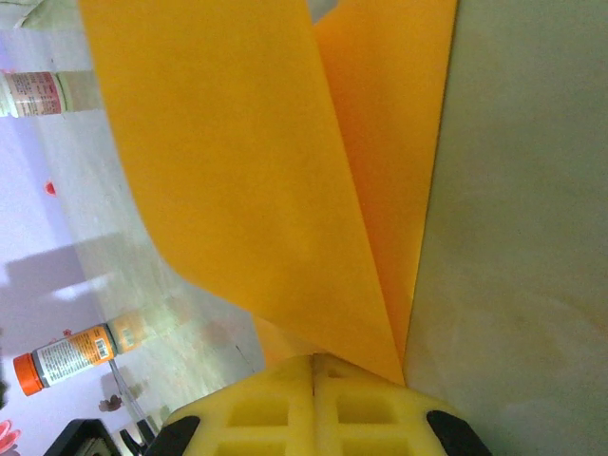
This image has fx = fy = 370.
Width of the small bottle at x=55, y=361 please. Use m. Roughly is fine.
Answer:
0.05 meters.
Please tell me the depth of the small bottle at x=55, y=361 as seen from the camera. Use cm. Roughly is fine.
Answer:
47 centimeters.
